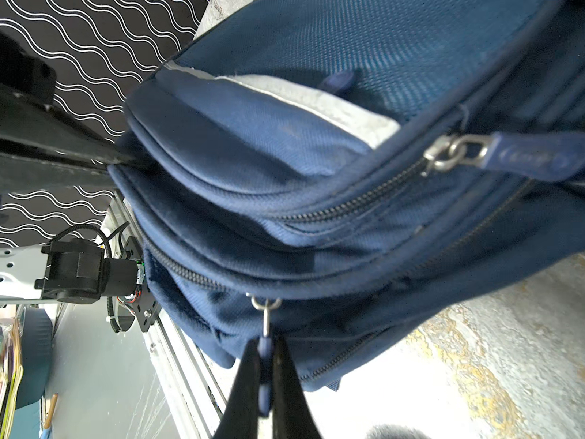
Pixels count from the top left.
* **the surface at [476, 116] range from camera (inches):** 2.9
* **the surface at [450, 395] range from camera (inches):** 7.3
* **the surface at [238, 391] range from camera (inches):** 2.7
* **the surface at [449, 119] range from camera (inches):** 2.7
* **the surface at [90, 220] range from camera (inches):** 23.7
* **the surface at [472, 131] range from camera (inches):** 2.9
